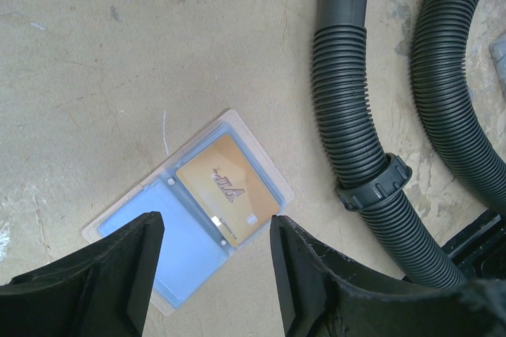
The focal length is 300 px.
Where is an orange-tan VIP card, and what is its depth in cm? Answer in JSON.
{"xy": [219, 178], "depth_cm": 25.6}
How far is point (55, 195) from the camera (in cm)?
22.7
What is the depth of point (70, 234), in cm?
23.3
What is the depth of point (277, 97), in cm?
28.5
